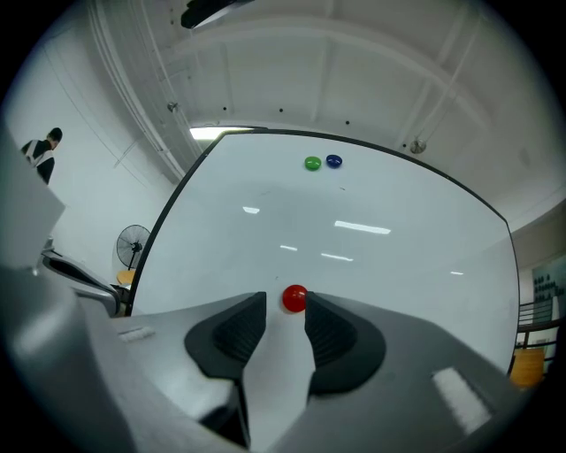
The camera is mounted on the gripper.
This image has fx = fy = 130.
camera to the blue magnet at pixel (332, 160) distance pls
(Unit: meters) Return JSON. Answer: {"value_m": 0.211}
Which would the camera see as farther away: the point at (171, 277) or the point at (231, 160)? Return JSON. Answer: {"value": "point at (231, 160)"}
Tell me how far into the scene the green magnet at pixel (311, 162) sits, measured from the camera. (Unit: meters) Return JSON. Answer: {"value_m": 0.212}
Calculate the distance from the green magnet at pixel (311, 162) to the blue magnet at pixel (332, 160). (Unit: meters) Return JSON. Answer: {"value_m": 0.038}
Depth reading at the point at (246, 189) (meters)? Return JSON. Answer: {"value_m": 0.206}
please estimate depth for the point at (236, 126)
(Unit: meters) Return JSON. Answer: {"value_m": 1.315}
